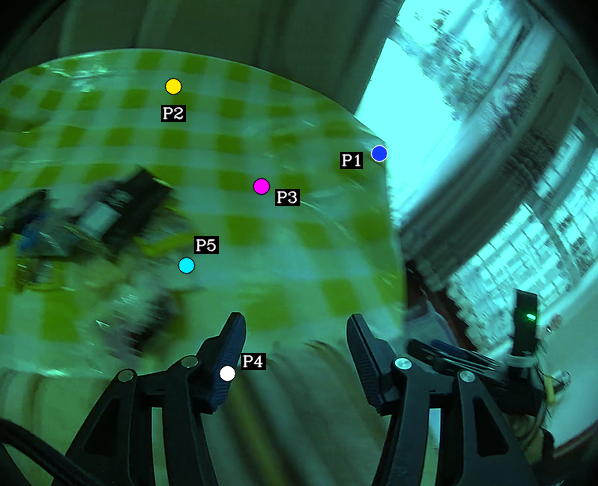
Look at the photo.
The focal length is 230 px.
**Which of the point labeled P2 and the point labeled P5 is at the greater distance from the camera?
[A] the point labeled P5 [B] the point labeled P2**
[B]

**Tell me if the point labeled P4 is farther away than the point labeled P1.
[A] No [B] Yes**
[A]

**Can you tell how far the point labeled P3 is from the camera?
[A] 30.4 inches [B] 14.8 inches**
[B]

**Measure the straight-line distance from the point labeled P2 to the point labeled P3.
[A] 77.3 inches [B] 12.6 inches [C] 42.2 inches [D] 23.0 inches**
[B]

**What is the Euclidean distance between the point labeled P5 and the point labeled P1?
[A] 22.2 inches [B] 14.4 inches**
[B]

